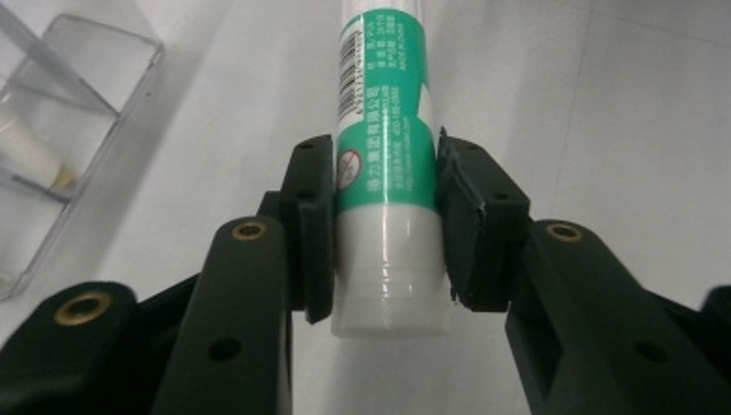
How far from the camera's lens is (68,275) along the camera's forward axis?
152 millimetres

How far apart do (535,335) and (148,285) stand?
0.137 metres

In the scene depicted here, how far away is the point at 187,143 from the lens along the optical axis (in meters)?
0.170

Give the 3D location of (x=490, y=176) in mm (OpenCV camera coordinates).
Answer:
(24, -6, 80)

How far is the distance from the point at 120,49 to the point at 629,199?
23.0 centimetres

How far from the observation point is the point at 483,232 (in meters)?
0.073

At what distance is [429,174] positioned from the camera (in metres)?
0.085

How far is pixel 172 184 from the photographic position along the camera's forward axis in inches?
6.46

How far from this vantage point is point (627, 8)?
0.195m

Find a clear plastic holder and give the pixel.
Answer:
(32, 161)

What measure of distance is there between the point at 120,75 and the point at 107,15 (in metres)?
0.038

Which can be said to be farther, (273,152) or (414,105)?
(273,152)

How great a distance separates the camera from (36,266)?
0.500 ft

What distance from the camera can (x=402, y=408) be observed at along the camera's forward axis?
139 mm

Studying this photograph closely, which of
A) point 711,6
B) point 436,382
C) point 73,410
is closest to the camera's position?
point 73,410

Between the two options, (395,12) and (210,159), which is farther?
(210,159)

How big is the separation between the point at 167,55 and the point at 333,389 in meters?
0.162

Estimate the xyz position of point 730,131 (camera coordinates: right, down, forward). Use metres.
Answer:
(0.155, -0.032, 0.175)
